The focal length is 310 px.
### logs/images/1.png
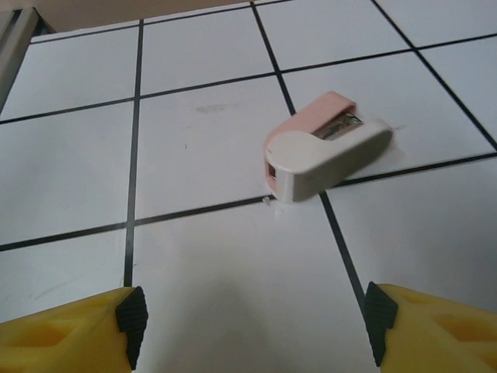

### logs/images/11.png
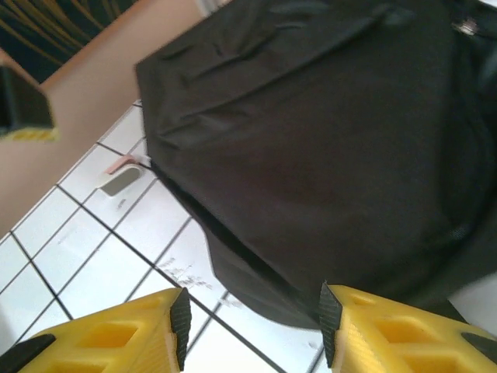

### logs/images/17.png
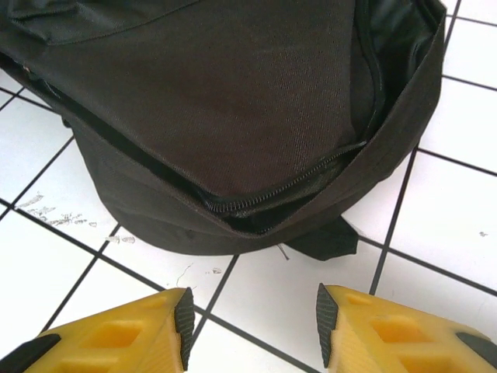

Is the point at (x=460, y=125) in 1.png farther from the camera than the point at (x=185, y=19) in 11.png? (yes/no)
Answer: no
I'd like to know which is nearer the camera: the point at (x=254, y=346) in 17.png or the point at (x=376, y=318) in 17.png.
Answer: point at (x=376, y=318) in 17.png
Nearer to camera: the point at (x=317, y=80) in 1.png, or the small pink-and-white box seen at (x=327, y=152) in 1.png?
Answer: small pink-and-white box seen at (x=327, y=152) in 1.png
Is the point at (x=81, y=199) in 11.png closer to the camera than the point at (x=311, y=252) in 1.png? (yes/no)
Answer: no
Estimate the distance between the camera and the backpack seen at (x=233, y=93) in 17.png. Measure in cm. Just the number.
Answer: 18.0
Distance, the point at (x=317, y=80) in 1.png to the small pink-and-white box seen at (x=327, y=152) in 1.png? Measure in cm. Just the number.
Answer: 8.9
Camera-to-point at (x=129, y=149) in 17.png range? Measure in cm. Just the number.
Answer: 15.6
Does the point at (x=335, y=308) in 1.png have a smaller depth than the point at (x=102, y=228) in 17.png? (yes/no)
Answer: yes
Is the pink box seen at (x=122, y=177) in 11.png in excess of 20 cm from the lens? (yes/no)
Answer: yes
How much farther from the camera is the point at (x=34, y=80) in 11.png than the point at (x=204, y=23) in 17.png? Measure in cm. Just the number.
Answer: 30.2
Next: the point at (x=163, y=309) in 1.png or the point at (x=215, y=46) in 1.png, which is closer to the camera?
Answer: point at (x=163, y=309) in 1.png
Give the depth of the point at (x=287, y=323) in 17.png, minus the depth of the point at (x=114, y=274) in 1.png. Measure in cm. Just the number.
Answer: 6.8
